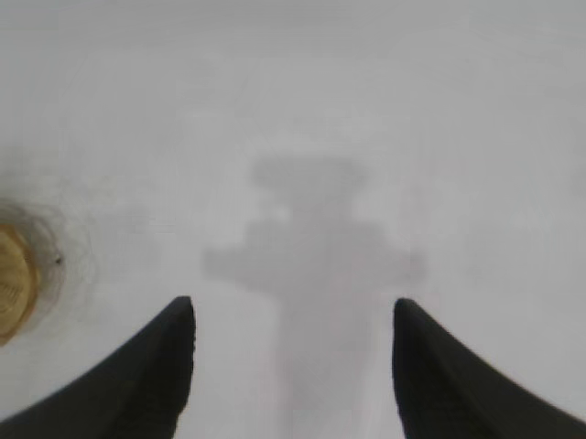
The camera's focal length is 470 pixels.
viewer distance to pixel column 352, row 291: 0.372 m
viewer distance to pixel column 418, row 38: 0.380 m
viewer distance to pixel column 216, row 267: 0.377 m
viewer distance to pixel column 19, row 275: 0.355 m
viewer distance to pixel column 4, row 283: 0.362 m
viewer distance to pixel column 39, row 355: 0.379 m
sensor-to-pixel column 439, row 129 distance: 0.376 m
